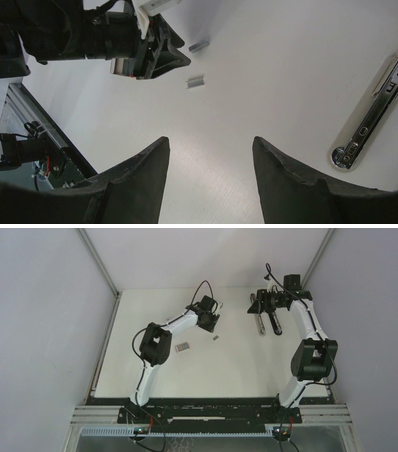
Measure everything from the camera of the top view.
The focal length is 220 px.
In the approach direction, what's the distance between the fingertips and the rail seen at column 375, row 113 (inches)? About 3.0 in along the axis.
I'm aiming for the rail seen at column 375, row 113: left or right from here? Confirmed: right.
